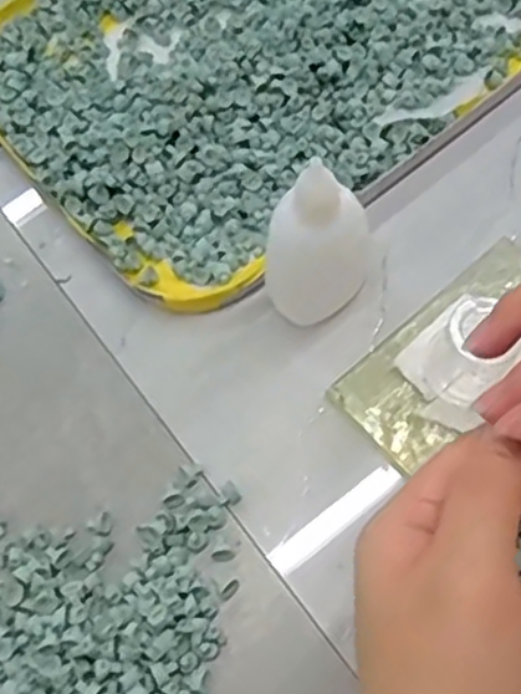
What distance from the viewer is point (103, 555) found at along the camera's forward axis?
310 millimetres

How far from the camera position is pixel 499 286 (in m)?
0.344

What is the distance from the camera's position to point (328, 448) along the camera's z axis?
0.324m

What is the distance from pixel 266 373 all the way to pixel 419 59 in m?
0.170

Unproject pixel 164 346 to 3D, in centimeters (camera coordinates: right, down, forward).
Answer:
(-4.1, 0.0, 34.9)

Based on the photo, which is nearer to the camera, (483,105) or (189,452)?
(189,452)

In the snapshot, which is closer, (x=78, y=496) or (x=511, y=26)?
(x=78, y=496)

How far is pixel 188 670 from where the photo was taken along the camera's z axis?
11.36 inches

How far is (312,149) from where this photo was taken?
37.0cm

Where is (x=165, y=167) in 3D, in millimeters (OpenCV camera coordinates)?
(-42, -81, 368)

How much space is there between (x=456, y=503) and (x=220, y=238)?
18.4 centimetres

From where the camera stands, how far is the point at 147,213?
0.367 m

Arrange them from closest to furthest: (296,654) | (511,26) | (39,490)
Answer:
(296,654) → (39,490) → (511,26)

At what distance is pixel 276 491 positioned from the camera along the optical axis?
1.049 feet

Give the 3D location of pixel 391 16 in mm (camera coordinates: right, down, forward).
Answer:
(63, -159, 389)

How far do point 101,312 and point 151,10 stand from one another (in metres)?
0.166

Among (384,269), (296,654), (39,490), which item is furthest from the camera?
(384,269)

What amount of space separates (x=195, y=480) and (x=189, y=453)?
1.3cm

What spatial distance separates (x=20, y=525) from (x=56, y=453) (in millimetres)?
31

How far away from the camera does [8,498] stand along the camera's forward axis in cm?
32.6

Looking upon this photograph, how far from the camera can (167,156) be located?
1.209ft

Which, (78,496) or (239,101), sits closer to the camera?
(78,496)

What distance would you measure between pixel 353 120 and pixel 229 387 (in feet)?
0.455
